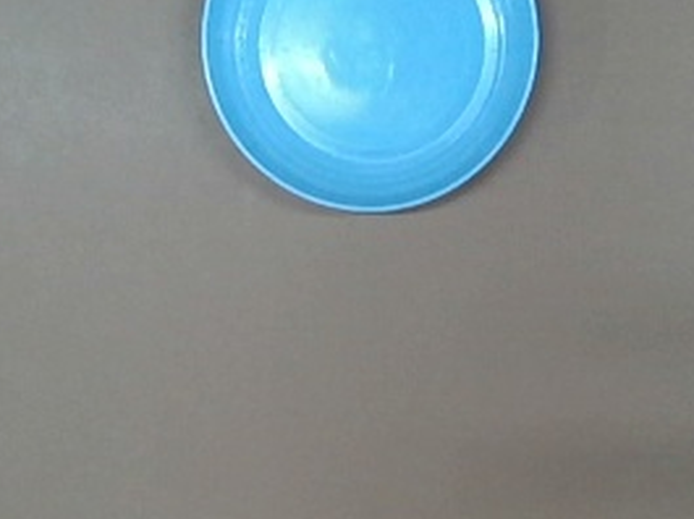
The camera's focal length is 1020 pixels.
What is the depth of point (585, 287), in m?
0.65
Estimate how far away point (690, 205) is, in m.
0.64
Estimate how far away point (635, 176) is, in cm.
63.3
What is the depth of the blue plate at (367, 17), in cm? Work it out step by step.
Actual size ≈ 19.9 cm
Opposite edges: (205, 39), (538, 39)
Size in pixels = 538 - 205 = 333 px
Distance from the camera = focal length · actual size / size in pixels = 1020 · 19.9 / 333 = 61.0 cm
